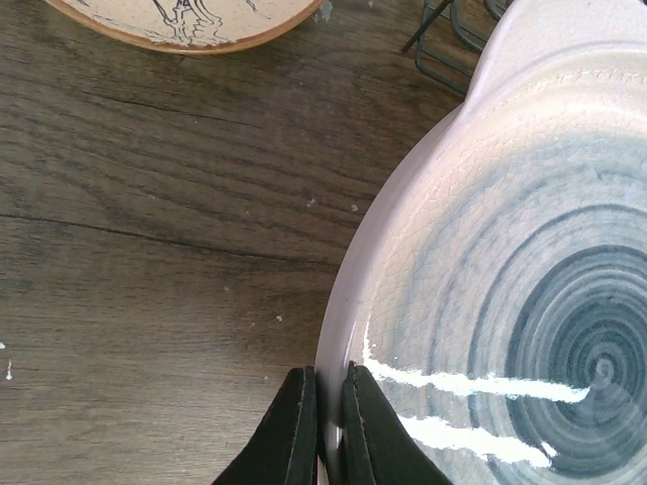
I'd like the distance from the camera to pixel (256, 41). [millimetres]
174
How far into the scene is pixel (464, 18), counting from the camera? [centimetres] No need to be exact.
27
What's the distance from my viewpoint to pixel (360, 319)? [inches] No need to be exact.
4
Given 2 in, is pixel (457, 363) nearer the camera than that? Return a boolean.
False
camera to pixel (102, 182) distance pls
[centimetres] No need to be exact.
17
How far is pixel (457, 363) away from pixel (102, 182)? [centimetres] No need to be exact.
16
